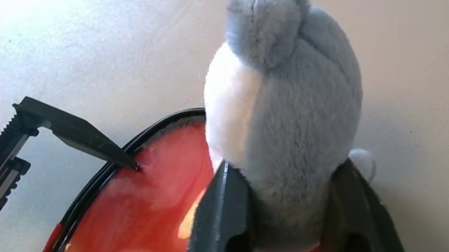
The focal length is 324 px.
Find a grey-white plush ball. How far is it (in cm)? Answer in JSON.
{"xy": [287, 93], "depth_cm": 9.2}
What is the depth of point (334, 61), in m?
0.096
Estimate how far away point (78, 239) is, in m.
0.201
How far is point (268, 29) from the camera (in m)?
0.087
